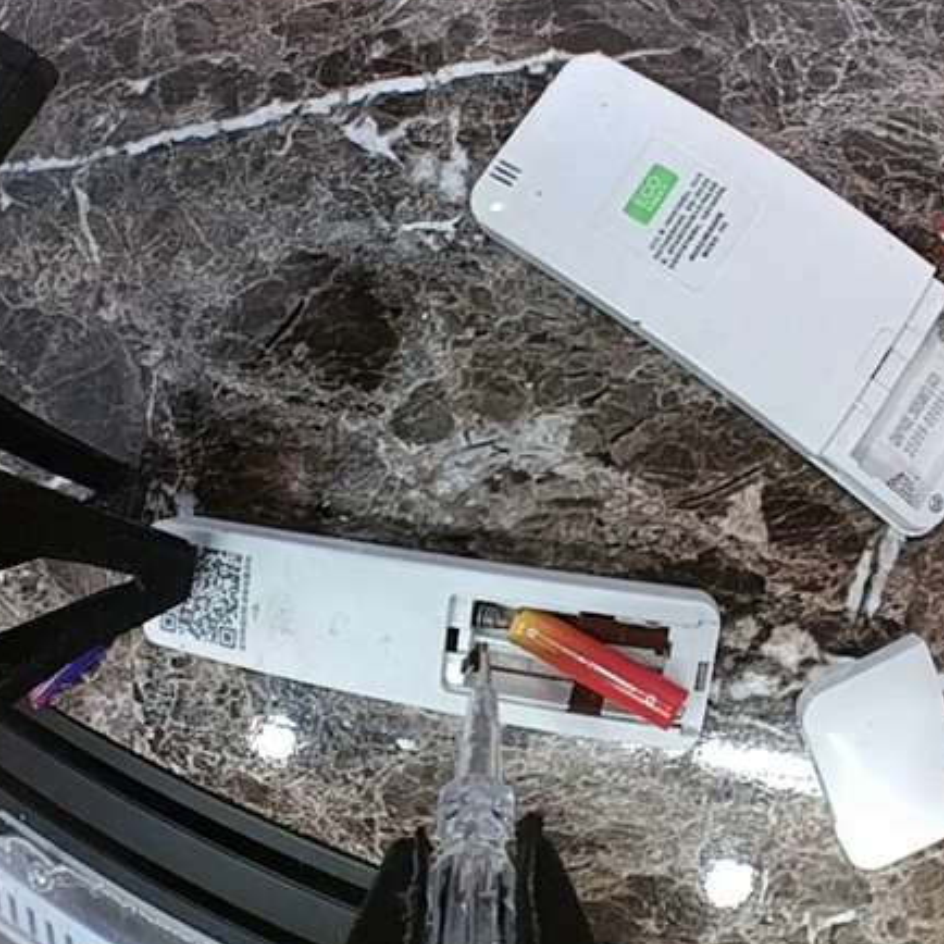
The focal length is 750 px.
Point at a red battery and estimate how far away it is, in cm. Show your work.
Location: (592, 664)
Endpoints: (514, 621), (680, 712)
Span in the image = sqrt((680 - 514)**2 + (712 - 621)**2) = 189 px
Actual span ~ 4.2 cm
Depth = focal length * actual span / span in the image = 750 * 4.2 / 189 = 16.7 cm
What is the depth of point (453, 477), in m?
0.189
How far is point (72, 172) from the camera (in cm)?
22.2
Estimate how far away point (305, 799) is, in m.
0.203
